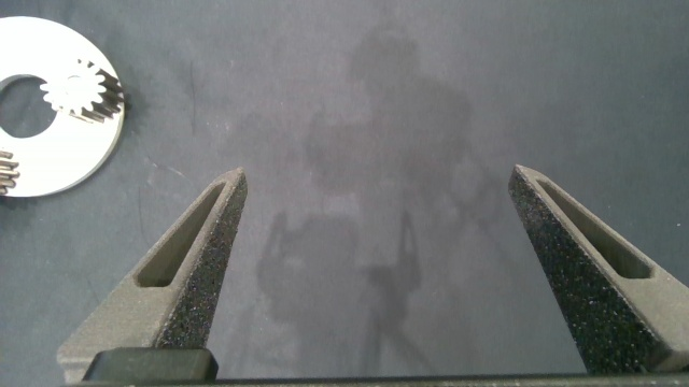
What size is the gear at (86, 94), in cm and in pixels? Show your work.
Actual span ~ 4.4 cm
Opposite edges: (62, 111), (113, 76)
Span in pixels = sqrt((113 - 62)**2 + (111 - 76)**2) = 62 px
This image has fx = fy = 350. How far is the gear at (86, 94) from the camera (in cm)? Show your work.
Depth = focal length * actual span / span in pixels = 350 * 4.4 / 62 = 24.8 cm
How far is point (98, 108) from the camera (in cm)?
25.9
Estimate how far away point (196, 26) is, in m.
0.287
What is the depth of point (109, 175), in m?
0.275
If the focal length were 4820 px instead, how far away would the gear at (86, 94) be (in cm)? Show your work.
Depth = focal length * actual span / span in pixels = 4820 * 4.4 / 62 = 342.1 cm
